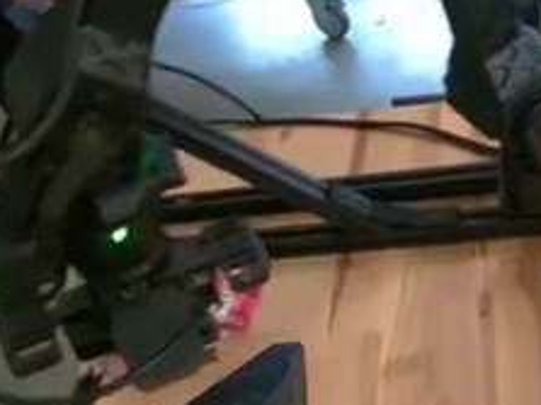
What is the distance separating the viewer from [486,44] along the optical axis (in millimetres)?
515

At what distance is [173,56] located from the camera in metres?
2.530

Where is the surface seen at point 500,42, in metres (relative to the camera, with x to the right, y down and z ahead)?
(0.155, -0.107, 0.517)

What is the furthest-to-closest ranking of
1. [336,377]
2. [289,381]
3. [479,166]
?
[479,166]
[336,377]
[289,381]

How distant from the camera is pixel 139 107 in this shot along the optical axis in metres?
0.420

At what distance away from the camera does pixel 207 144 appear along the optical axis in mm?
614

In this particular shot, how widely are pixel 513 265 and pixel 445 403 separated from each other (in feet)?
0.440

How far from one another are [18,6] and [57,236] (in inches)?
8.01

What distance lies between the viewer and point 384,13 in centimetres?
239.7

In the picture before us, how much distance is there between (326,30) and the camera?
2382 mm

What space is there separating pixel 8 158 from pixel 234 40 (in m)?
2.138

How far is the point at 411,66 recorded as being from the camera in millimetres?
2166

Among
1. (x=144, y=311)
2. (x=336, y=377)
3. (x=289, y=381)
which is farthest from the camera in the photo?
(x=336, y=377)

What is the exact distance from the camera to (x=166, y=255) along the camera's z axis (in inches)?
19.52

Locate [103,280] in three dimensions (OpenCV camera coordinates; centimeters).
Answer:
(-9.6, 4.6, 48.2)

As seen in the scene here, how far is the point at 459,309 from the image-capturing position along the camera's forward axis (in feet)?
1.967

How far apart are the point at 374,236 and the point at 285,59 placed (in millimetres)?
1754

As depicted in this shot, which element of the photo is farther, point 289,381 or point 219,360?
point 219,360

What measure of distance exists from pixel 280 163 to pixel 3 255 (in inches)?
9.69

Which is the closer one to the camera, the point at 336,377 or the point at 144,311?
the point at 144,311

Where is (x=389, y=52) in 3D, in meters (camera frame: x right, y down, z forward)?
(0.344, -0.427, 2.245)

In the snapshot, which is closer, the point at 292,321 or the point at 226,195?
the point at 292,321

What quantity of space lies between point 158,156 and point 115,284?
83 millimetres
